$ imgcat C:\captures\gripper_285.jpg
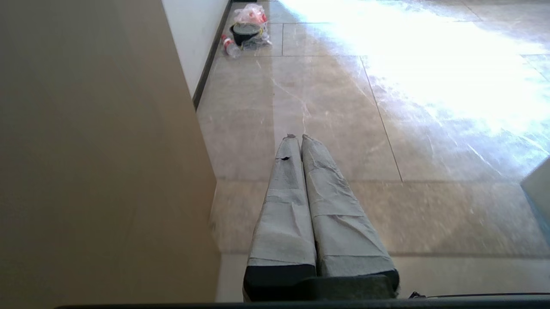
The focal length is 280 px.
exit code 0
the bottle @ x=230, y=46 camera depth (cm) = 144.5
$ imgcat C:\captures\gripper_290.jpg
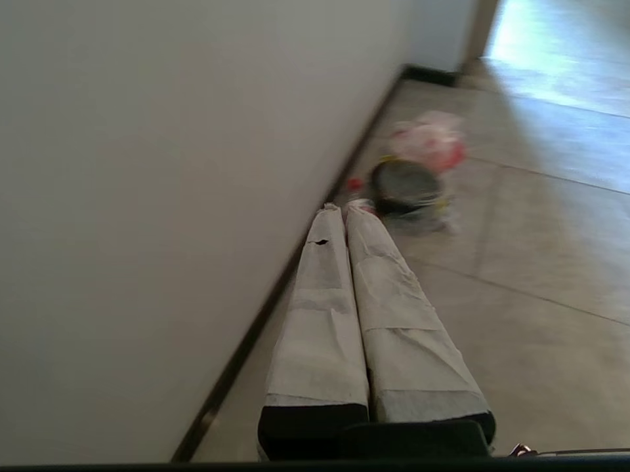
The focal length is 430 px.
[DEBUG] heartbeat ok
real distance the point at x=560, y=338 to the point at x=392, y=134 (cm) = 70.3
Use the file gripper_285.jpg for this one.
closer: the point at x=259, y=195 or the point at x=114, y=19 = point at x=114, y=19
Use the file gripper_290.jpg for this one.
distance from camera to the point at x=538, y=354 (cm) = 78.5
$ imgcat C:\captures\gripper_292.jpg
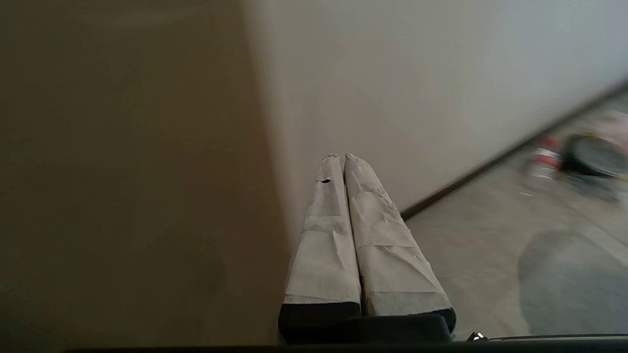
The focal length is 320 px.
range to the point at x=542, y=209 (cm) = 88.4
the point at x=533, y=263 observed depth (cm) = 78.0
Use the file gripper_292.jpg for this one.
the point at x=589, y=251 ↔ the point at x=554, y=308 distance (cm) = 20.6
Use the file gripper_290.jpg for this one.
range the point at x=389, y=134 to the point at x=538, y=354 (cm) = 72.0
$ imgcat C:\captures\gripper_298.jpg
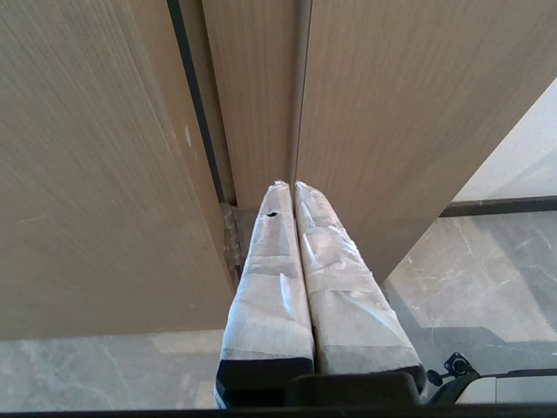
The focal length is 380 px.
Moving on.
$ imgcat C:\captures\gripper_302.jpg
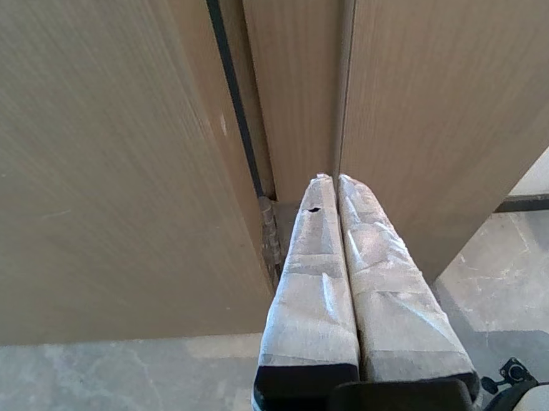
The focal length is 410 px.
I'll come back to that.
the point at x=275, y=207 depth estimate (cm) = 43.7
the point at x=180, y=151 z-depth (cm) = 22.8
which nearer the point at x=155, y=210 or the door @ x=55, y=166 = door @ x=55, y=166
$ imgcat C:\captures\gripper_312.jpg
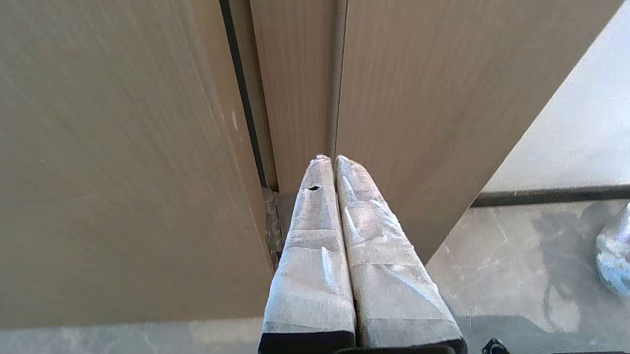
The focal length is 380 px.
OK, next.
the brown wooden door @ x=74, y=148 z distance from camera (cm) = 24.0
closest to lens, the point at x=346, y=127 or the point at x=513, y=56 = point at x=513, y=56
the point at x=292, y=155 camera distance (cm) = 38.3
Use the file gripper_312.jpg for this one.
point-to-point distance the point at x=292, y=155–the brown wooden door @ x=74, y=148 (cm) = 19.6
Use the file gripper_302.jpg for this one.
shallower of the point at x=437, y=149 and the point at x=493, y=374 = point at x=437, y=149
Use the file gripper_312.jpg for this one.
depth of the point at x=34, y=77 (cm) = 19.1
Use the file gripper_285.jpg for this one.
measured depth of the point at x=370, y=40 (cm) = 154.7
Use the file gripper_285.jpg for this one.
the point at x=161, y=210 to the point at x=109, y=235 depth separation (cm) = 12.1
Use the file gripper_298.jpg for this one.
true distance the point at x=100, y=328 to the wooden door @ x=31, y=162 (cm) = 48.4
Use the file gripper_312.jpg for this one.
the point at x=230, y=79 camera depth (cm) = 24.7
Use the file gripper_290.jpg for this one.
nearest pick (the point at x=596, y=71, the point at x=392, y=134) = point at x=392, y=134
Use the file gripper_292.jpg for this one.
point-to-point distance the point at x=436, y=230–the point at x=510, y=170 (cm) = 34.8
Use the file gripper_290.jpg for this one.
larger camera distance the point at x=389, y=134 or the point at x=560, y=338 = point at x=389, y=134
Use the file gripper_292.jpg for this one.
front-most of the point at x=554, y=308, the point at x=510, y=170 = point at x=554, y=308
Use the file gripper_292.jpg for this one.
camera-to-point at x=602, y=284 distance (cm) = 73.8
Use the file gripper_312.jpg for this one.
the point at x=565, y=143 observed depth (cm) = 66.3
